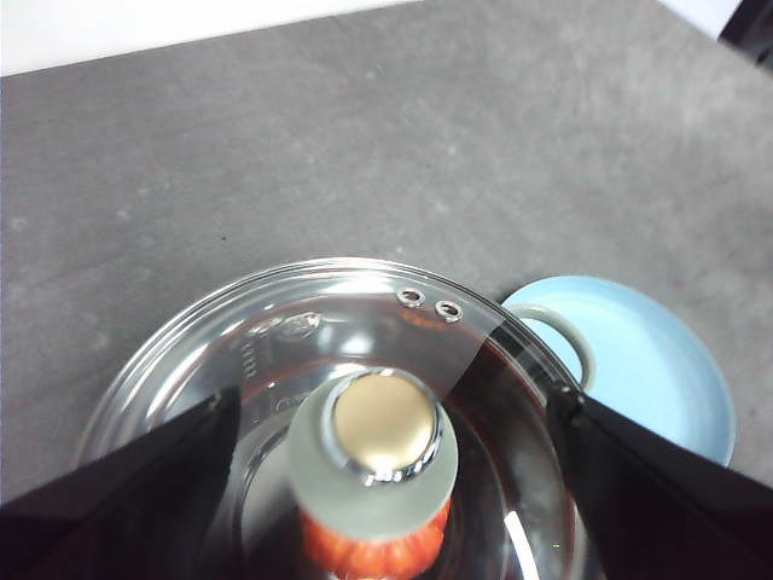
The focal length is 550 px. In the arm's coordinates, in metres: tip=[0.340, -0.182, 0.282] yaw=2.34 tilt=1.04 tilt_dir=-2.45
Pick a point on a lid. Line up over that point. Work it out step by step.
Lid: pixel (294, 331)
Where the gripper would land: (363, 519)
Offset right in the picture ≈ -0.040 m
Offset up in the picture ≈ 0.115 m
Picture right, in the arm's axes = (cos(yaw), sin(yaw)) = (cos(2.34), sin(2.34)) = (-0.696, 0.718)
Picture up, in the arm's axes = (-sin(yaw), cos(yaw)) = (-0.718, -0.696)
Move = offset right · picture right + offset up · picture up = -0.040 · (-0.696, 0.718) + 0.115 · (-0.718, -0.696) = (-0.055, -0.109) m
New position = tip + move = (0.340, -0.182) + (-0.055, -0.109) = (0.285, -0.291) m
Distance to move = √((-0.055)² + (-0.109)²) = 0.122 m
Lined up already (within 0.02 m)? 0.122 ≥ 0.02, so no
